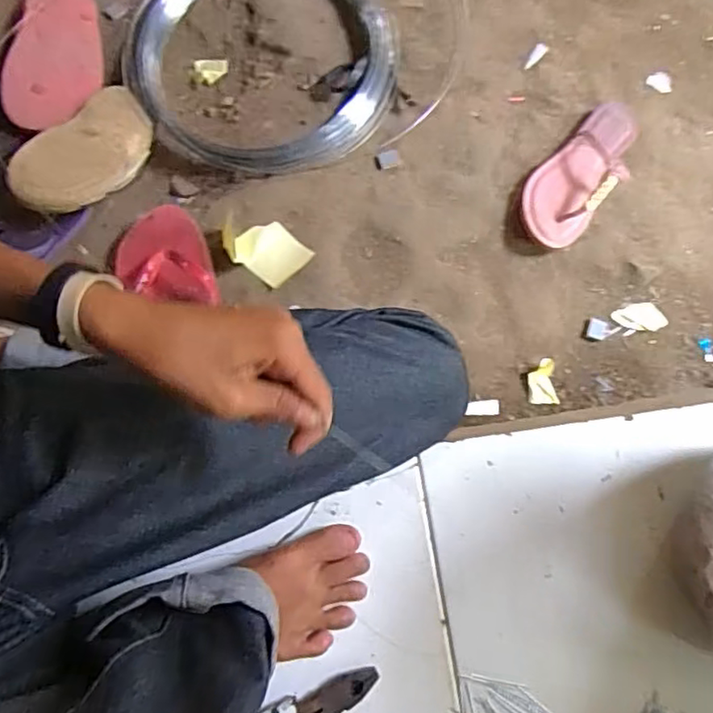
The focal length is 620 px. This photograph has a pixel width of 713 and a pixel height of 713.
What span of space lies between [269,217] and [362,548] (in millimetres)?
418

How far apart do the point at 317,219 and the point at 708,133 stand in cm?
52.5

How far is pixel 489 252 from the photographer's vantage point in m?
0.766

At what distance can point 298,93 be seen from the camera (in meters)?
0.829

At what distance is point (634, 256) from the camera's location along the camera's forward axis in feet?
2.509

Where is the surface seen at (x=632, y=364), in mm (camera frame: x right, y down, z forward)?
(329, 9, 740)

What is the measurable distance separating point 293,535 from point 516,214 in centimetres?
46.7

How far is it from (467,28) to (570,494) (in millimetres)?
641

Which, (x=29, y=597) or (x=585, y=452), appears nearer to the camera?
(x=29, y=597)

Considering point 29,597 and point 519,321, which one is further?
point 519,321

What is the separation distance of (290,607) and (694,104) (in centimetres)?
80.1

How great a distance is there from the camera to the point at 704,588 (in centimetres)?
50.3

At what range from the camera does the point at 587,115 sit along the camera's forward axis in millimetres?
810

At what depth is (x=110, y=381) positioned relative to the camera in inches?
19.10

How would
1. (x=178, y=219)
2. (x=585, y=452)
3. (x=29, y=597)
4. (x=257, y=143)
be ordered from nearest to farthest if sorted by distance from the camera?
(x=29, y=597) < (x=585, y=452) < (x=178, y=219) < (x=257, y=143)

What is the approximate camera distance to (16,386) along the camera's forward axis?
45.7 cm

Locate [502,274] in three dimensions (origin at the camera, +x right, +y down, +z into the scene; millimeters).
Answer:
(179, -100, 760)

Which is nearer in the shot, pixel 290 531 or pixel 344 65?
pixel 290 531

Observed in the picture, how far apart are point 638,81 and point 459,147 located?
26.8cm

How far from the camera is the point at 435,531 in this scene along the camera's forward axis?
582mm

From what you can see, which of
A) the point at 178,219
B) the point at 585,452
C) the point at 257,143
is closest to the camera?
the point at 585,452

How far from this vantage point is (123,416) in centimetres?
47.2

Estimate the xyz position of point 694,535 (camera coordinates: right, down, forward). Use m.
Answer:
(0.286, 0.152, 0.525)
